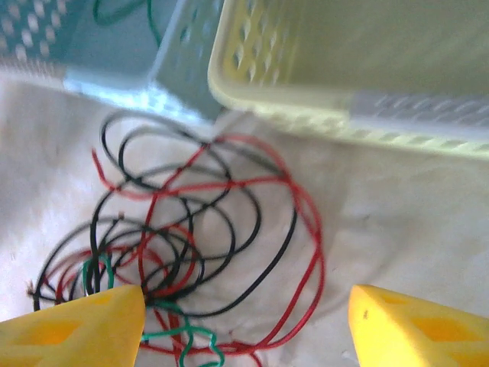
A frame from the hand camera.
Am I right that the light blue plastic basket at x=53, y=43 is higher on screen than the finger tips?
Yes.

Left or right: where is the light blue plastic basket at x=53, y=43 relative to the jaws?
It's left for the light blue plastic basket at x=53, y=43.

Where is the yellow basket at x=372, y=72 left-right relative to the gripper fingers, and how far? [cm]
Approximately 8.2 cm to the right.

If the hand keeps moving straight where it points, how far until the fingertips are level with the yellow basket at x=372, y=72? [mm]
About 135 mm, forward only.

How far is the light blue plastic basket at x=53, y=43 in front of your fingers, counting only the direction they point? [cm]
Roughly 24.8 cm ahead of the tips.

